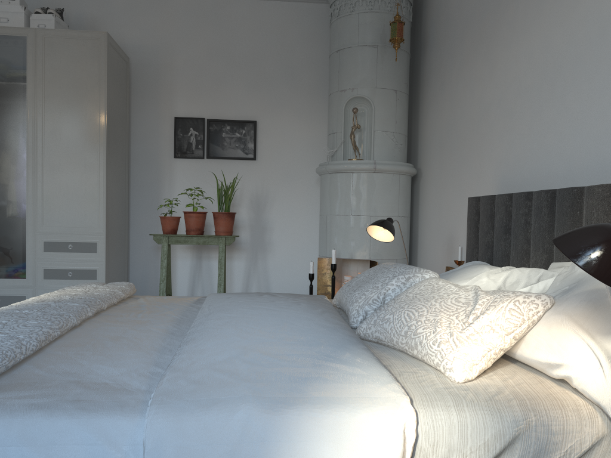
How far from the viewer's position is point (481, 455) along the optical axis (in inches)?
42.5

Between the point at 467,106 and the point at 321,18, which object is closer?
the point at 467,106

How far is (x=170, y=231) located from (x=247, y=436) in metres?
3.10

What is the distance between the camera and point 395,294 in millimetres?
1905

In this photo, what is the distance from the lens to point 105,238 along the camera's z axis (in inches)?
146

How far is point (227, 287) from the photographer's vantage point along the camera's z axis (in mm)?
4529

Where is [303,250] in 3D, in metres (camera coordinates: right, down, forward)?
(-0.02, 0.10, 4.57)

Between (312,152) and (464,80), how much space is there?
5.25ft

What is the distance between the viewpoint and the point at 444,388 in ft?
4.06

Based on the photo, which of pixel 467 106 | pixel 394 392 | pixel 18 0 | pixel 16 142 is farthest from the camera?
pixel 16 142

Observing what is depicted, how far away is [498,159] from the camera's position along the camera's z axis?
2758 millimetres

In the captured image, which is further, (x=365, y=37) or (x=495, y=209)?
(x=365, y=37)

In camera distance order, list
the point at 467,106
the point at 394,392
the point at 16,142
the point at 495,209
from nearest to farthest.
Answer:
the point at 394,392
the point at 495,209
the point at 467,106
the point at 16,142

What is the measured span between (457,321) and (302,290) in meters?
3.20

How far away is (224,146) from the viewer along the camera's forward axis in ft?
14.6

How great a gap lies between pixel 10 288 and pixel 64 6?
234 cm

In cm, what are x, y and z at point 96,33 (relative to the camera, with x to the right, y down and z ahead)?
(-144, -142, 365)

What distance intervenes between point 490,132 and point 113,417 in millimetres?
2460

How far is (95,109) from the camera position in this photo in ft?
12.0

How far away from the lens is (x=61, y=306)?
5.70ft

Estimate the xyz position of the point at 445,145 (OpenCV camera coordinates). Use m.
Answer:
(0.94, -0.63, 3.56)

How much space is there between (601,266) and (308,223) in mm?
3651

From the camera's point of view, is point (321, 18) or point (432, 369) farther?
point (321, 18)
